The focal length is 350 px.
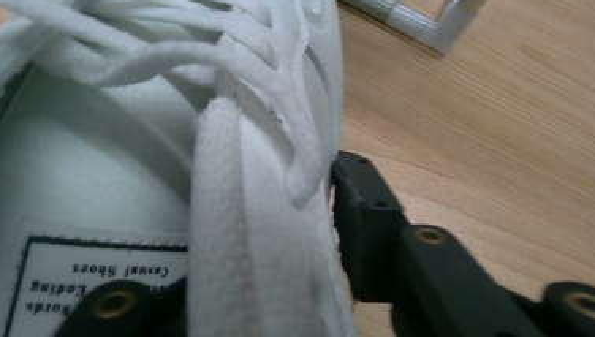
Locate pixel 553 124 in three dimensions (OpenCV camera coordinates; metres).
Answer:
(0.130, -0.023, 0.180)

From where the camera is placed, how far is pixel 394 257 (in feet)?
0.249

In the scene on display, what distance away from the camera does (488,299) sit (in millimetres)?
56

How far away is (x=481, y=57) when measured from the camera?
0.185 metres

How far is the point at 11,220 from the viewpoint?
0.088 m

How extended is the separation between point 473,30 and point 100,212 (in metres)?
0.200

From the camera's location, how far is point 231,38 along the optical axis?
3.98 inches

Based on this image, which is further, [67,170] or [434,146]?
[434,146]

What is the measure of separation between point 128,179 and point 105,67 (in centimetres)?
3.3

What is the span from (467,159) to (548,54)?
0.087 metres

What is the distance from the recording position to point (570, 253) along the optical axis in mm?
159

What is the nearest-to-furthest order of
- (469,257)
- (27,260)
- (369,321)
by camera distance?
1. (469,257)
2. (27,260)
3. (369,321)

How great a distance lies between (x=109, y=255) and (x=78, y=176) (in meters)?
0.024

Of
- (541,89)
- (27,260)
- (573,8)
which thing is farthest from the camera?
(573,8)

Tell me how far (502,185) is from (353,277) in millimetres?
121

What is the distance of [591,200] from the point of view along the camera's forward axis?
17.0 cm

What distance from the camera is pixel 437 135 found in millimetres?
167

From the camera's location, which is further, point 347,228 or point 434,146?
point 434,146

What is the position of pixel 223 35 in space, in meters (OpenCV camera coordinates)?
(-0.022, -0.040, 0.103)

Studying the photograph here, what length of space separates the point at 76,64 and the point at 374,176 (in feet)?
0.288

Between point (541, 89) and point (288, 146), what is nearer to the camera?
point (288, 146)

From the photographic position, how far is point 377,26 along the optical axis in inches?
7.12

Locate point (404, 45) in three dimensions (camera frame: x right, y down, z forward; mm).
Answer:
(55, -64, 180)
